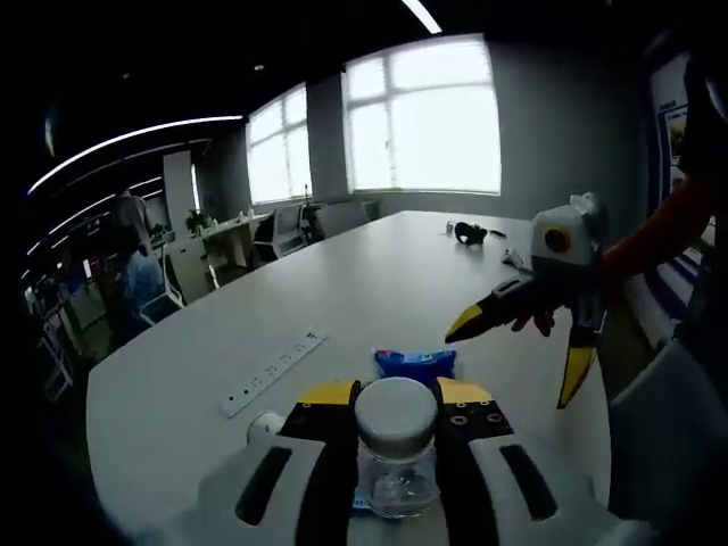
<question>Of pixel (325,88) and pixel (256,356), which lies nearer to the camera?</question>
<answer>Pixel (256,356)</answer>
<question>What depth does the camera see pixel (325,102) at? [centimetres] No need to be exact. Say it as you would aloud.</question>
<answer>Two hundred forty-one centimetres</answer>
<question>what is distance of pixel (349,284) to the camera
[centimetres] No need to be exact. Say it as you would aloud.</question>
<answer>Seventy-three centimetres</answer>
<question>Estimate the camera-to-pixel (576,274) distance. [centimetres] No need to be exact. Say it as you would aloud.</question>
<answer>Eighteen centimetres</answer>
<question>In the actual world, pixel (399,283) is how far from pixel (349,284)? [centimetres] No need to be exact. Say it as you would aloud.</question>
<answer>Fifteen centimetres</answer>
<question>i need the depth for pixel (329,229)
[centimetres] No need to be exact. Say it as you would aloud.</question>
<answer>One hundred forty-eight centimetres</answer>
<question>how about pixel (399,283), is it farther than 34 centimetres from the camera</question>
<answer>Yes</answer>
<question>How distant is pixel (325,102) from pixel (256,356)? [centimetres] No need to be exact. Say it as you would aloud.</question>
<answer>Three hundred eighteen centimetres</answer>
